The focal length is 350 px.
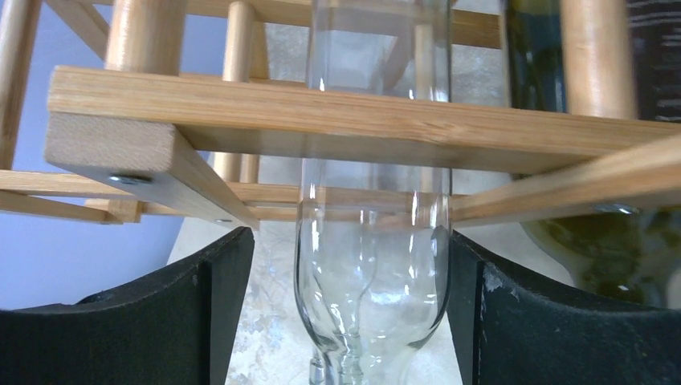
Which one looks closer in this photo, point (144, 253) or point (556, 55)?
point (556, 55)

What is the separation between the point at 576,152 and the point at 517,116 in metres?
0.014

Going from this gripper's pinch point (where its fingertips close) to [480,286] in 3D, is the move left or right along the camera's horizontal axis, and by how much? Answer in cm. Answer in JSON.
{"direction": "right", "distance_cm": 4.0}

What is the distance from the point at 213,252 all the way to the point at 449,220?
7.7 cm

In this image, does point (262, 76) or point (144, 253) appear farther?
point (144, 253)

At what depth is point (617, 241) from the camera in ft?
0.421

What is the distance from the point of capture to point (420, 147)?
2.73 inches

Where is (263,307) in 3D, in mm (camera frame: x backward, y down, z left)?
(-369, 116, 89)

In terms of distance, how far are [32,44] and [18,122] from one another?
1.59 inches

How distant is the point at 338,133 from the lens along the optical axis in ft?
0.208

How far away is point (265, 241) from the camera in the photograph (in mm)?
381

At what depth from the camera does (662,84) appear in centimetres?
11.0

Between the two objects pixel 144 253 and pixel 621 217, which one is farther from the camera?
pixel 144 253

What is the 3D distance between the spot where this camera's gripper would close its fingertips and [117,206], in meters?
0.182

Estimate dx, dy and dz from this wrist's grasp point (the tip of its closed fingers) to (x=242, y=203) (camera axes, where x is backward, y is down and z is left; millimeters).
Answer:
(-9, -13, 46)

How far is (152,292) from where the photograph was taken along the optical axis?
0.257 ft

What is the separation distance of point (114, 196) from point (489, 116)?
165mm

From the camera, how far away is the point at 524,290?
77mm

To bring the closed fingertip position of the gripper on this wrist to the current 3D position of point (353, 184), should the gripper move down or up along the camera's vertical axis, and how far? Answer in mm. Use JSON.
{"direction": "up", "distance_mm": 19}

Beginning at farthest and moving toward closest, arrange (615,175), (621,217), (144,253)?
(144,253), (621,217), (615,175)

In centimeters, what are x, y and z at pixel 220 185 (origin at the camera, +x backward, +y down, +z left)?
(-10.5, -0.4, 3.8)

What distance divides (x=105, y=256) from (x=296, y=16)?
0.472m

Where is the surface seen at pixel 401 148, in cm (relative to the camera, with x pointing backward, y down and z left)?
(-7.1, -1.0, -1.1)

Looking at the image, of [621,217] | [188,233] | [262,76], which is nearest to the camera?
[621,217]

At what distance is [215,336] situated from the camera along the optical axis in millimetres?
107

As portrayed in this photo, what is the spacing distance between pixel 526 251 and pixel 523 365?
0.568ft

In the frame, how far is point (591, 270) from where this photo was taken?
0.136m
